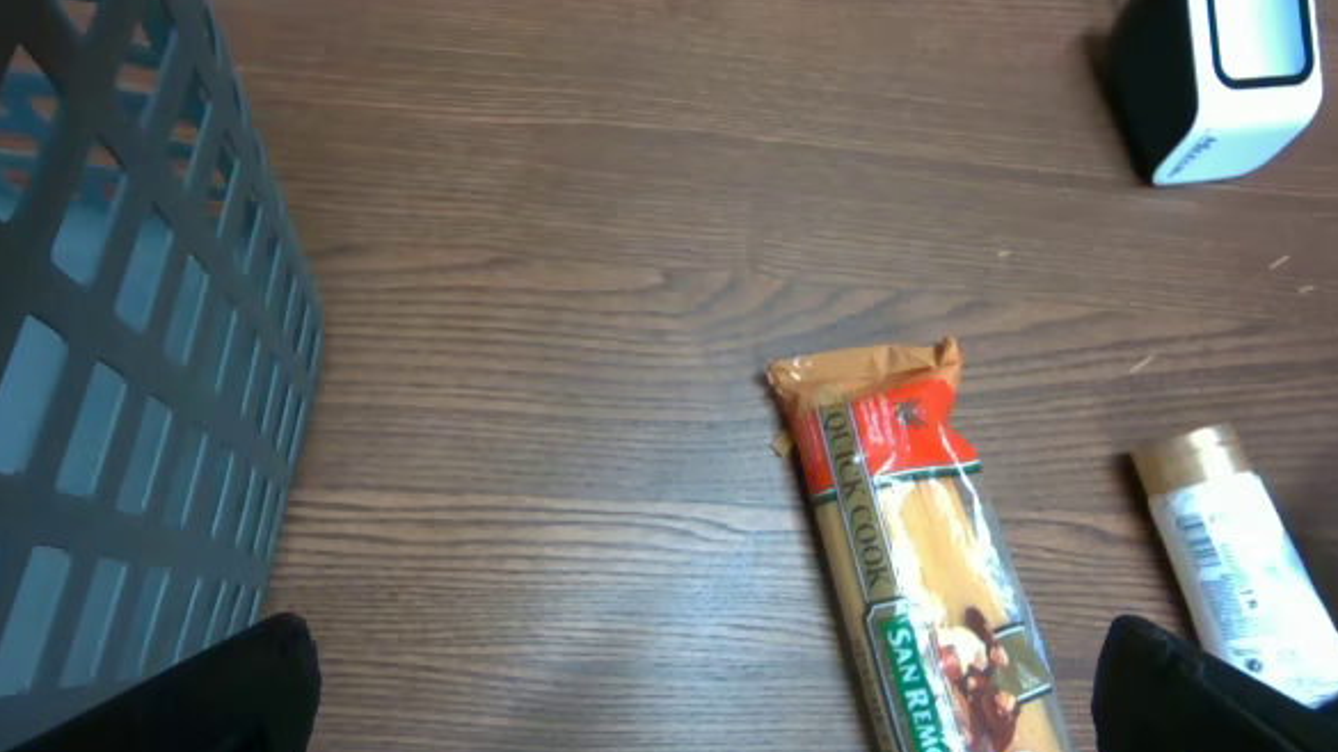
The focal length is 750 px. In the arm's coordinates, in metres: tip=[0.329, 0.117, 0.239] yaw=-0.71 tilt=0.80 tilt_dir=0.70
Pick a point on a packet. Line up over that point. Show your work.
Packet: pixel (952, 666)
Spot straight below the gripper: (595, 654)
Gap right in the image ~ 0.147 m
Gap up in the image ~ -0.004 m
Image right, in the arm's axes = (cos(yaw), sin(yaw)) = (cos(-0.71), sin(-0.71)) = (0.758, -0.652)
Image up, in the arm's axes = (-sin(yaw), cos(yaw)) = (0.652, 0.758)
Move = gap right * image right + gap up * image up = 0.147 * (0.758, -0.652) + (-0.004) * (0.652, 0.758) = (0.109, -0.099) m
Target = tip + move = (0.329, 0.117) + (0.109, -0.099) = (0.438, 0.018) m
Distance to move = sqrt(0.109**2 + (-0.099)**2) = 0.147 m
Lined up already (within 0.02 m)? 0.147 >= 0.02, so no
